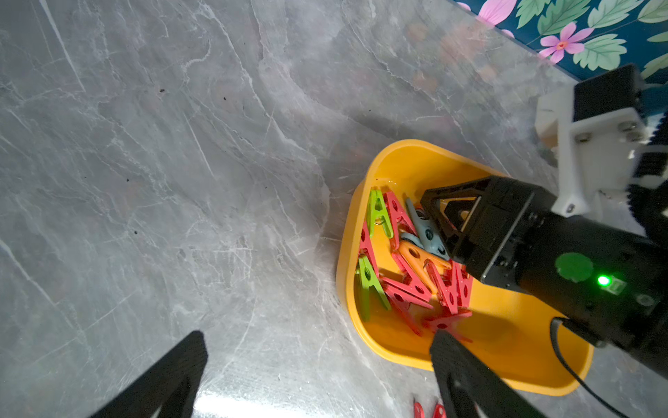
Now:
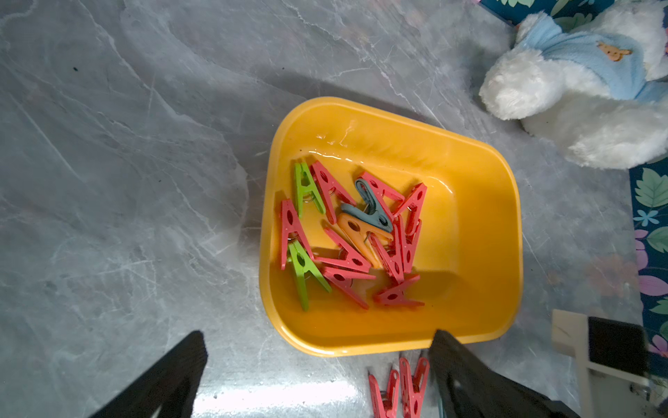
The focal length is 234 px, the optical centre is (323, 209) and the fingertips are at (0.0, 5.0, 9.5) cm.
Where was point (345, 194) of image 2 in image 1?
[409, 224]
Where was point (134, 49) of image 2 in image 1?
[264, 88]
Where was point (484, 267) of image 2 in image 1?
[547, 321]
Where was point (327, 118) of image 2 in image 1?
[410, 157]
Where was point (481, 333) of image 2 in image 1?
[543, 384]
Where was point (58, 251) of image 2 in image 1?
[191, 228]
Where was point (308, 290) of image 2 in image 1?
[370, 303]
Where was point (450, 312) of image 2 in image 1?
[504, 358]
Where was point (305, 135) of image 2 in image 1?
[385, 167]
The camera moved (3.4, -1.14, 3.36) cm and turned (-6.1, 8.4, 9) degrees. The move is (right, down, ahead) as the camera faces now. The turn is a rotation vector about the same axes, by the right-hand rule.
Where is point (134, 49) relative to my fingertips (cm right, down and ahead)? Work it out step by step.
Match in image 1: (264, 88)
Lens distortion: small
Without the rotation = (264, 88) rotated by (6.1, -8.4, -9) degrees = (198, 61)
Parallax in x = 198 - 134 = 64 px
Pixels from centre = 198 - 323 = -125 px
Depth = (focal length · move right - pixels from centre · move ahead) / parallax = (234 · 3.4 - (-125) · 3.36) / 64 = (795.6 - (-420)) / 64 = 1215.6 / 64 = 19.0 cm
Right of the camera ≈ -15.3 cm
Down from the camera ≈ -12.2 cm
Offset = (right, down, depth) - fingertips = (-15.3, -12.2, 19.0) - (0.0, 5.0, 9.5) = (-15.3, -17.2, 9.5) cm
Between the fingers? no
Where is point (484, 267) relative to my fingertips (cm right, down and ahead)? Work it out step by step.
Match in image 1: (547, 321)
Lens distortion: small, but non-square pixels can throw off triangulation
Depth by eye ≈ 24.5 cm
Right of the camera ≈ 17.0 cm
Down from the camera ≈ 5.7 cm
Offset = (right, down, depth) - fingertips = (17.0, 5.7, 24.5) - (0.0, 5.0, 9.5) = (17.0, 0.7, 15.0) cm
Between the fingers? no
